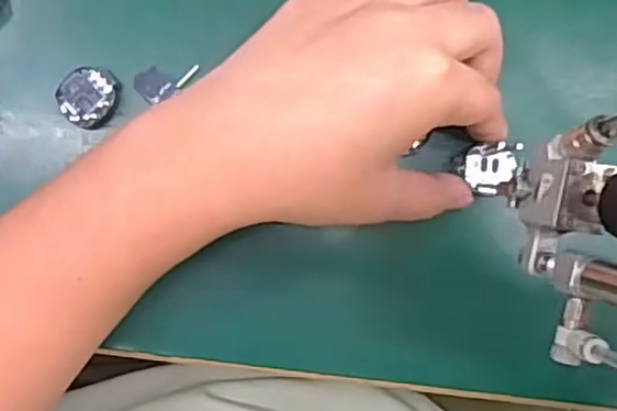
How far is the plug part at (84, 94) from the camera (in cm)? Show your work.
Endpoints: (55, 97), (120, 97)
Actual span: about 3.1 cm
Apparent span = 120 - 55 = 65 px
Focal length: about 700 px
Distance from the camera = focal length * actual span / apparent span = 700 * 3.1 / 65 = 33.4 cm
